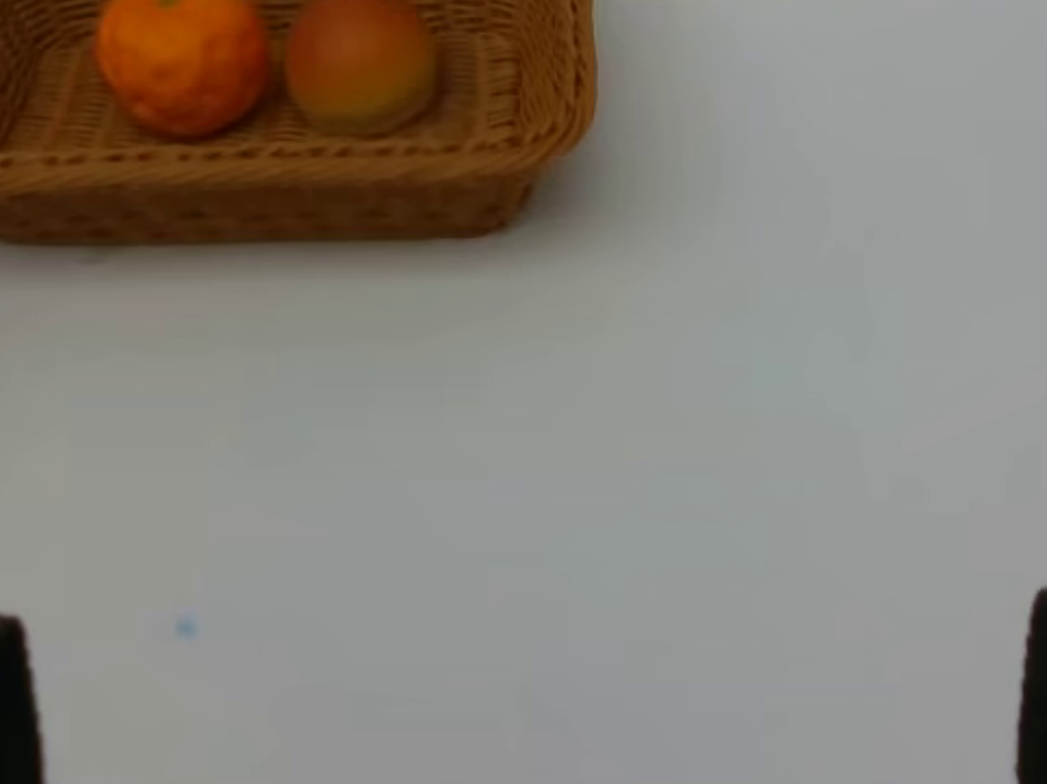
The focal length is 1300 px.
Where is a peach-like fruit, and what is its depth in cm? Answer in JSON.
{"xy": [365, 57], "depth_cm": 56.4}
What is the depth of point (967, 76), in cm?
61.6
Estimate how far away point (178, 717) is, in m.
0.417
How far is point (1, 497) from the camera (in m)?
0.483
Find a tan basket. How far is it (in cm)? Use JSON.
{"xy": [224, 206], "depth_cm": 53.4}
